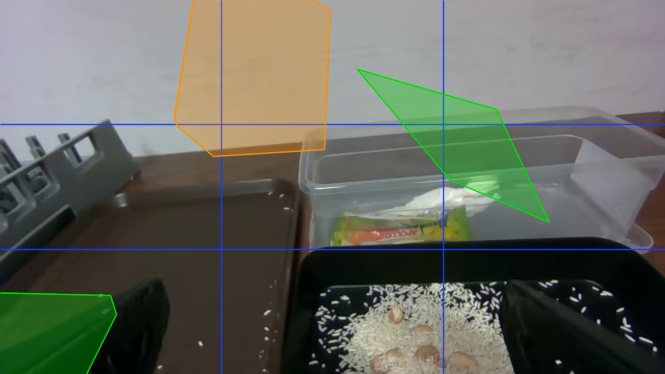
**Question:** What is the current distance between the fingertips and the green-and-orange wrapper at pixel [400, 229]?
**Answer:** Approx. 24.0 centimetres

